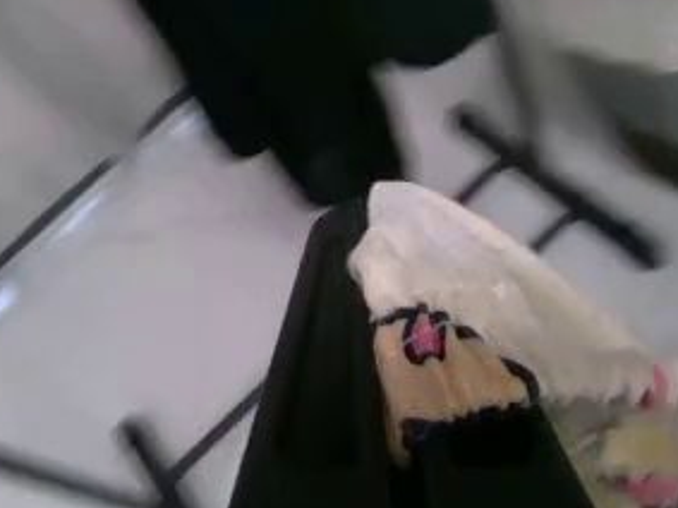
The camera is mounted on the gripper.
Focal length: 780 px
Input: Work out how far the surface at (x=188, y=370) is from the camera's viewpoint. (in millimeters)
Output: 1233 mm
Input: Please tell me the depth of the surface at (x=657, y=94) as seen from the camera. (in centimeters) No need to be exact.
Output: 87 cm
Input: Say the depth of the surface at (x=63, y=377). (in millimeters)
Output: 1319 mm
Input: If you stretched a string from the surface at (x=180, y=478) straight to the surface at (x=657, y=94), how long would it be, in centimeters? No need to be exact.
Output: 82 cm
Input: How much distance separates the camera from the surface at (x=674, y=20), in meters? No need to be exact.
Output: 0.73 m
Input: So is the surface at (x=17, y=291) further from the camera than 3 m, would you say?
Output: no
